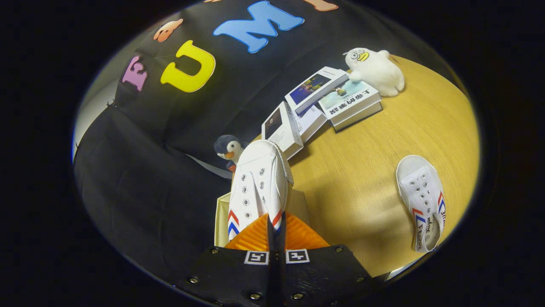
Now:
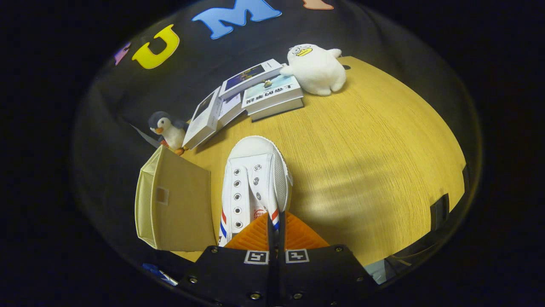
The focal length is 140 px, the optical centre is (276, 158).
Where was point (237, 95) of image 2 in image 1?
[312, 107]
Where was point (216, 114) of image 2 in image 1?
[296, 130]
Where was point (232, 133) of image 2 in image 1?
[317, 147]
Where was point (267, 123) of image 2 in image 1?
[353, 131]
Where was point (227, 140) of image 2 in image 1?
[314, 155]
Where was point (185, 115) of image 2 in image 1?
[250, 136]
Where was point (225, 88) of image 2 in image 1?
[294, 102]
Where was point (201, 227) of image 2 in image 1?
hidden
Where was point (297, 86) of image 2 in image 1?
[375, 90]
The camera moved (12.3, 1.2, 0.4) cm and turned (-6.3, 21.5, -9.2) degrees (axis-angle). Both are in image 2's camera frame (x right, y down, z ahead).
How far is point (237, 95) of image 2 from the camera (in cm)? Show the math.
Match in image 1: (312, 107)
Lens distortion: too large to triangulate
Depth ≈ 40.5 cm
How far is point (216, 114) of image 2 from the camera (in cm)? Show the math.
Match in image 1: (296, 130)
Lens distortion: too large to triangulate
Depth ≈ 40.2 cm
